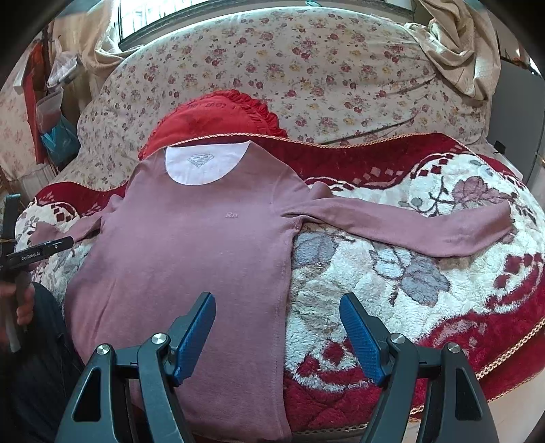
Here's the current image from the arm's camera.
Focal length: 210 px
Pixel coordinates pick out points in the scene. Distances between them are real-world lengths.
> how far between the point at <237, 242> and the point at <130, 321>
Estimated: 188 mm.
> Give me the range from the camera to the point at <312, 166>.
443 mm, roughly.
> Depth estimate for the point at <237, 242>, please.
Close to 291 mm.
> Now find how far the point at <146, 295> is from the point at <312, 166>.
I'd say 406 mm.
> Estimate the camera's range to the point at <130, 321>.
Somewhere near 214 mm.
